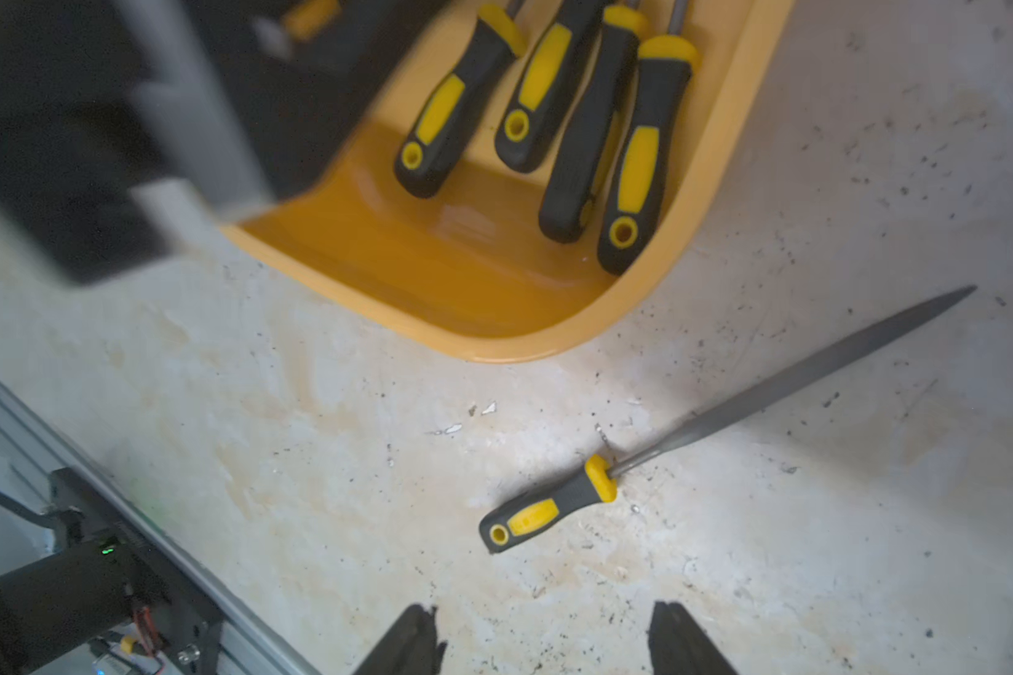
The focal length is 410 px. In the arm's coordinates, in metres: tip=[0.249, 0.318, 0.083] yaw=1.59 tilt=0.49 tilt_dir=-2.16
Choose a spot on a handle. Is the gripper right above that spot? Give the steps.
Handle: at (527, 516)
Spot straight below the gripper: (618, 485)
Error right in the picture ~ -0.033 m
Error up in the picture ~ -0.015 m
Picture right, in the arm's axes = (cos(yaw), sin(yaw)) = (cos(1.59), sin(1.59)) = (-0.019, 1.000)
Picture up, in the arm's axes = (-sin(yaw), cos(yaw)) = (-1.000, -0.019)
Move = error right * picture right + error up * picture up = -0.033 * (-0.019, 1.000) + (-0.015) * (-1.000, -0.019) = (0.016, -0.033) m
Goal = tip + move = (0.249, 0.318) + (0.016, -0.033) = (0.265, 0.285) m
Distance to move = sqrt(0.016**2 + (-0.033)**2) = 0.037 m
Lined up (within 0.02 m)? 0.037 >= 0.02, so no
